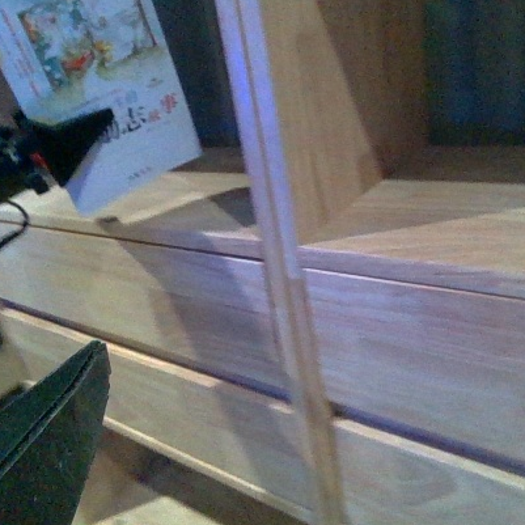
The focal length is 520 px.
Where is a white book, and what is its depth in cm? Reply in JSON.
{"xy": [84, 36], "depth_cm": 43.0}
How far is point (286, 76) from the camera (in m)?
0.386
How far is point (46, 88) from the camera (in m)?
0.423
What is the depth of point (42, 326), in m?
0.756
